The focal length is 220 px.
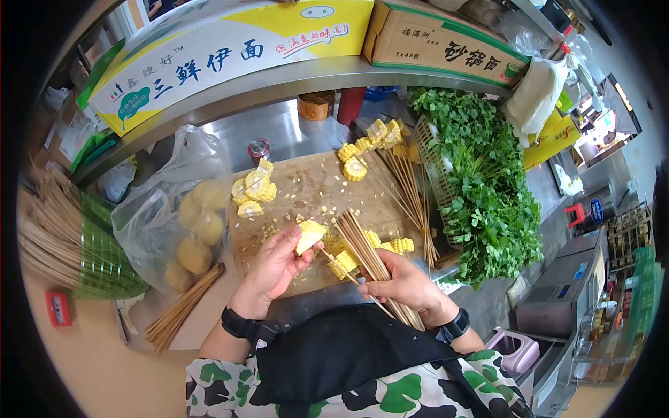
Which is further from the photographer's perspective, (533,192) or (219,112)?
(533,192)

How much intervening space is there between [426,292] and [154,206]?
0.547m

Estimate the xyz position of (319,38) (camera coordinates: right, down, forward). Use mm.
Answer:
(-40, -298, 271)

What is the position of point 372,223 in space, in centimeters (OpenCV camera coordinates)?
(7.1, 2.3, 52.7)

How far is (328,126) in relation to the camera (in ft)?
2.147

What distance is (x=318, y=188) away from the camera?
0.531m

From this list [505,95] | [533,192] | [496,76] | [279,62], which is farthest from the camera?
[533,192]

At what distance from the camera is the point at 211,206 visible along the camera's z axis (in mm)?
407

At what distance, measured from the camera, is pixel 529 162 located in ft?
1.906

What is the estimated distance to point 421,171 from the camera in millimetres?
567

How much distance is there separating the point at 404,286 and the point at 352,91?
0.490 meters

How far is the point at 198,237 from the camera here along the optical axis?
392 mm

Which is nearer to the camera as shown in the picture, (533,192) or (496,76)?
(496,76)

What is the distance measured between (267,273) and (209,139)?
0.881ft

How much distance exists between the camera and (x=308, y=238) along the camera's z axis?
307 mm

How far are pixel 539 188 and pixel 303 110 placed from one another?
1.219m

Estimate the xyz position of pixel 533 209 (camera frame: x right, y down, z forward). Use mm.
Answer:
(575, -14, 458)

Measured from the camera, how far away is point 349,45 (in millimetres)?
306

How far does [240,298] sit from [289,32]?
0.412 metres

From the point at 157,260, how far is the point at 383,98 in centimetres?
85.3

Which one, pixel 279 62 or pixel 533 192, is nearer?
pixel 279 62

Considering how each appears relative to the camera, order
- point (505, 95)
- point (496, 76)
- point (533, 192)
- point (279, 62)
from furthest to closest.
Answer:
point (533, 192)
point (505, 95)
point (496, 76)
point (279, 62)

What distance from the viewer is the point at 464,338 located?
25.1 cm
